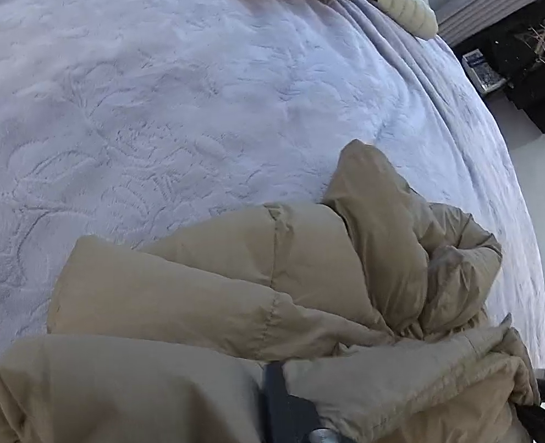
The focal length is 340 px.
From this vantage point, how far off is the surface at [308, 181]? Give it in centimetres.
around 28.9 centimetres
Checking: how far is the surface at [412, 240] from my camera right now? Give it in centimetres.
around 24.2 centimetres
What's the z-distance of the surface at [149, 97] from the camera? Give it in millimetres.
around 240 millimetres
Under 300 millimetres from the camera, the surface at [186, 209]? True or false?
true
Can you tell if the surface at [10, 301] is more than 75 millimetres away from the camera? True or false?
true
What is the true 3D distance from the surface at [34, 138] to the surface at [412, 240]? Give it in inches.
around 10.8 inches
